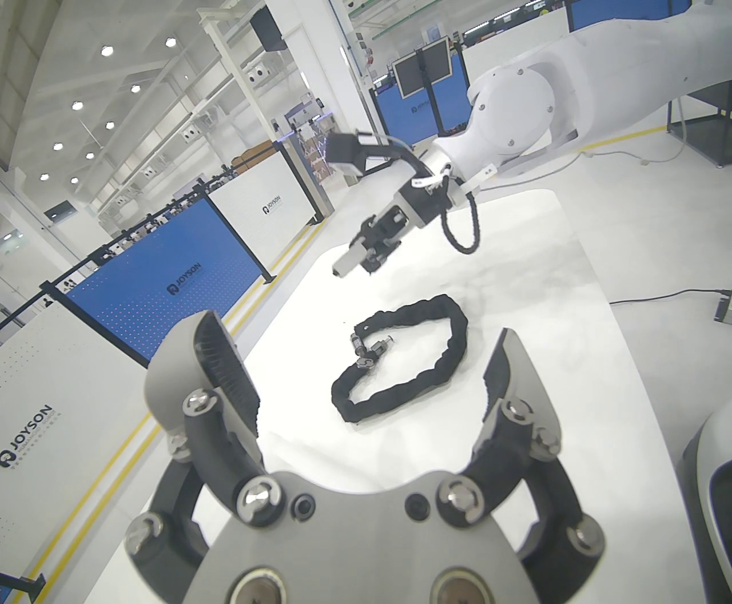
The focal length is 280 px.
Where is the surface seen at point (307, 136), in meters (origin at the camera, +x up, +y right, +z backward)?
(2.689, -0.808, -4.072)

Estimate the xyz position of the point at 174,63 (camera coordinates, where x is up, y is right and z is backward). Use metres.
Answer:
(4.018, -3.009, -4.038)

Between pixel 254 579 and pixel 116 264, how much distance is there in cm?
285.5

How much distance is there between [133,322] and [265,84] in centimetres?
443.0

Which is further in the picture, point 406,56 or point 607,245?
point 406,56

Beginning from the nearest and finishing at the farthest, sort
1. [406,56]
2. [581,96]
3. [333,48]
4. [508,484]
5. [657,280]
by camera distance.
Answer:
1. [508,484]
2. [581,96]
3. [657,280]
4. [406,56]
5. [333,48]

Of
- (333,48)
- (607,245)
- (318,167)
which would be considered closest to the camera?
(607,245)

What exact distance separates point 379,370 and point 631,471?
262 millimetres

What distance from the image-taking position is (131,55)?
3615 mm

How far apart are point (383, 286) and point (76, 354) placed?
97.47 inches

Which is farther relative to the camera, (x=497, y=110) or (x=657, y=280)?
(x=657, y=280)

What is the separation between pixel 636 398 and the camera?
217mm

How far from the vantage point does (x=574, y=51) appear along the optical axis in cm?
21.9

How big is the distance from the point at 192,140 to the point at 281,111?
170.6cm

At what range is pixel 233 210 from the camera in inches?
118.81

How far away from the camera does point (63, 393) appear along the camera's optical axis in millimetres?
1741

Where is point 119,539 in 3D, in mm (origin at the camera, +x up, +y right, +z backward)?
(-1316, -1414, -1431)

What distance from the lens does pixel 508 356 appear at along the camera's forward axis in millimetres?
100

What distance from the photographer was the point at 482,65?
10.093 feet

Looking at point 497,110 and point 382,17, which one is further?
point 382,17

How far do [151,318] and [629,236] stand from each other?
11.076 feet

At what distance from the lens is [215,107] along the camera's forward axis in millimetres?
4476

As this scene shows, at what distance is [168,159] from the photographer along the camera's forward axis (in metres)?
4.767
